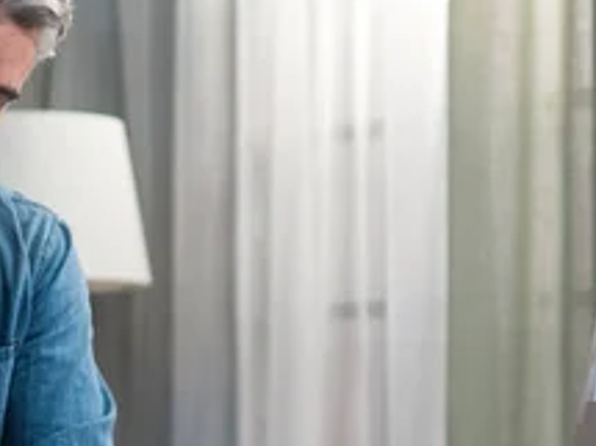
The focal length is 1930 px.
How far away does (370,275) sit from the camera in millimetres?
3492

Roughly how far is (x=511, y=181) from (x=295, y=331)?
70 centimetres

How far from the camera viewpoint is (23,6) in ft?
5.78

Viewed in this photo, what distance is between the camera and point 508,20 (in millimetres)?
3138

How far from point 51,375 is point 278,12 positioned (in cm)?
205

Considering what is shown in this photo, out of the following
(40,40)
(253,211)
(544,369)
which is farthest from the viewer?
(253,211)

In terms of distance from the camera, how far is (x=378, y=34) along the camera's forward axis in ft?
11.5

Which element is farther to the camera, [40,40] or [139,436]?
[139,436]

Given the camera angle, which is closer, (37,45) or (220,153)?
(37,45)

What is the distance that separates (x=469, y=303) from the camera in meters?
3.11

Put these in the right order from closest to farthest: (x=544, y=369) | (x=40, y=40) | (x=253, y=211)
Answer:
(x=40, y=40) → (x=544, y=369) → (x=253, y=211)

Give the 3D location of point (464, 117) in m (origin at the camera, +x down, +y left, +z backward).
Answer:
(-0.17, -0.27, -3.16)

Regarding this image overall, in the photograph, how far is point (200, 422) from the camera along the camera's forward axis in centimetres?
390

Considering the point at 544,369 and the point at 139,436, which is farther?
the point at 139,436

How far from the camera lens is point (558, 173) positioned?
305cm

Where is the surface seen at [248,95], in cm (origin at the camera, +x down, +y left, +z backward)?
(-25, 10, -383)

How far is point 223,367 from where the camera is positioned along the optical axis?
3.86 meters

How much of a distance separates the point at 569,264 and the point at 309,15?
924 millimetres

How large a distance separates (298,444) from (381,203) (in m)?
0.49

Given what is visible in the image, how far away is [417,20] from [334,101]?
0.27 metres

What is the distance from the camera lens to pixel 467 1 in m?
3.18

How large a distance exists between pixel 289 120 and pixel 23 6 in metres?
1.97

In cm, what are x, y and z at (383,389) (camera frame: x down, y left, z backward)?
(29, -15, -342)
